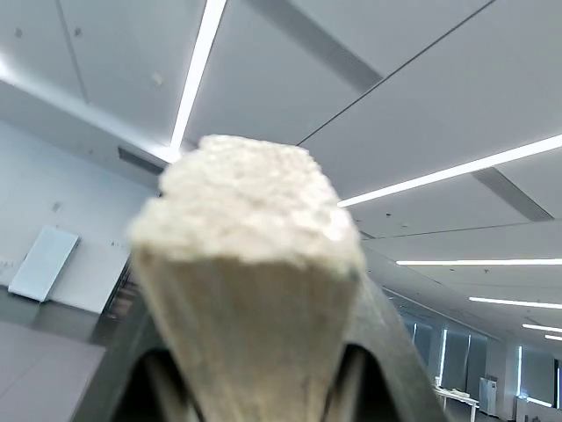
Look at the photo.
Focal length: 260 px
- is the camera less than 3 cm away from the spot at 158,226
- No
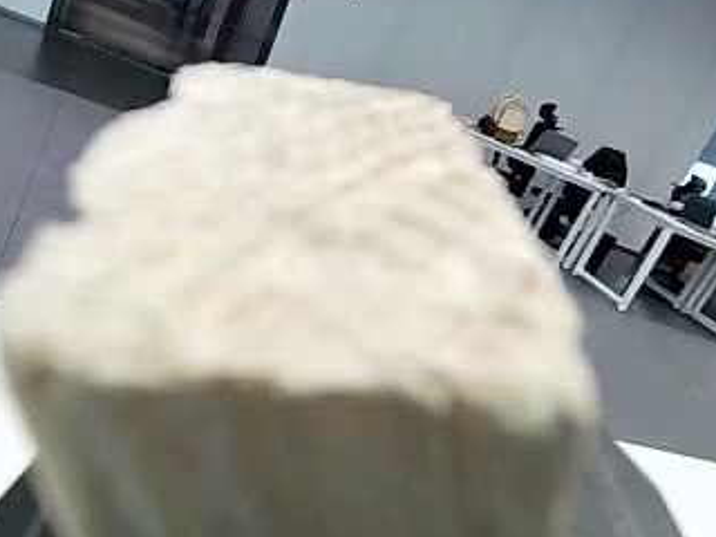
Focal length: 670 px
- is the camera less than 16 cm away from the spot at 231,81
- Yes
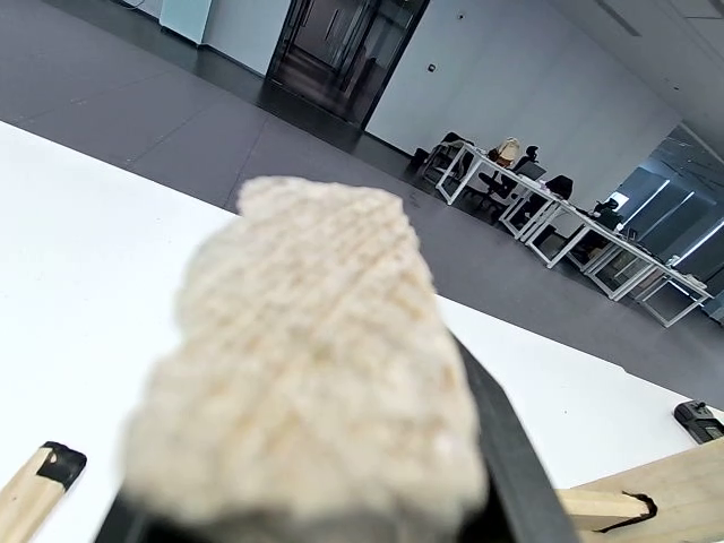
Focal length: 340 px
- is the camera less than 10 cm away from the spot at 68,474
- No
